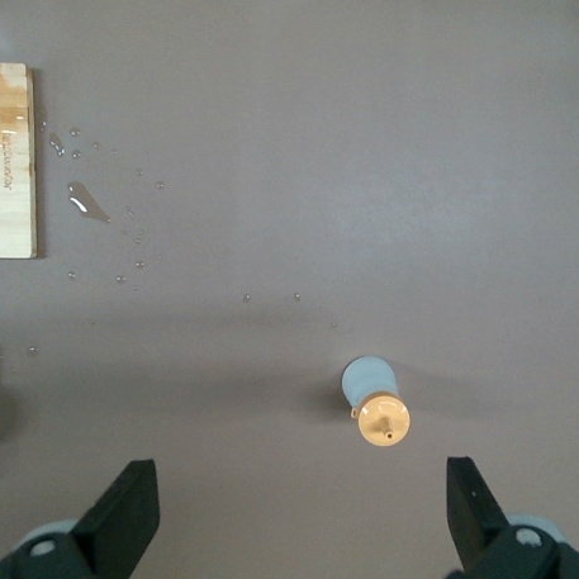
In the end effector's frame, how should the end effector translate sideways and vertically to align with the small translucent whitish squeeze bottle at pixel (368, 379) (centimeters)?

right: 5.3 / down: 10.3

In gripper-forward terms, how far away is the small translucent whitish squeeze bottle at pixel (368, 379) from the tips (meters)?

0.421

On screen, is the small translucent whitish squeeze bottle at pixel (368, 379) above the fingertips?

yes

